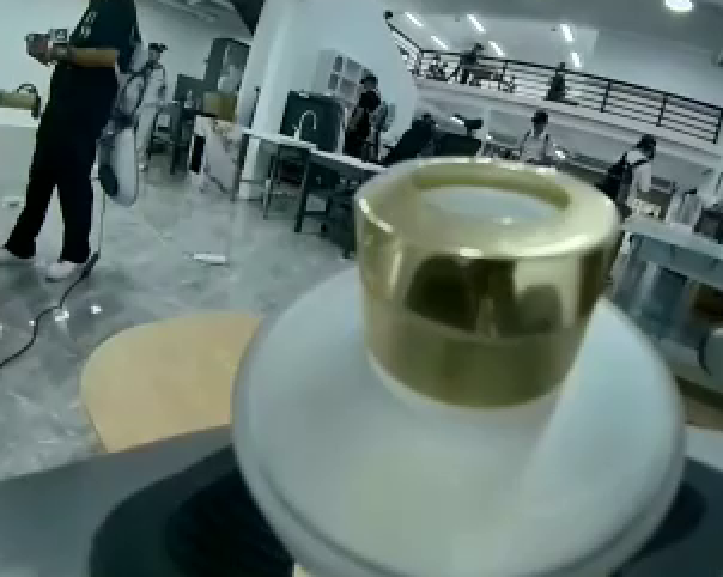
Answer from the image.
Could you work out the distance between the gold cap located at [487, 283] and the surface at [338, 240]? about 3.19 m
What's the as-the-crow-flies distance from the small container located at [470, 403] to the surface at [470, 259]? about 0.03 m
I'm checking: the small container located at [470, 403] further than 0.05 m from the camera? yes
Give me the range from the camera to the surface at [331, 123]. about 3.60 m
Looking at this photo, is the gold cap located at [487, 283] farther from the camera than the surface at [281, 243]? no
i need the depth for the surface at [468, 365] about 0.07 m
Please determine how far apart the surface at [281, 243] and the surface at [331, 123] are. about 1.61 m
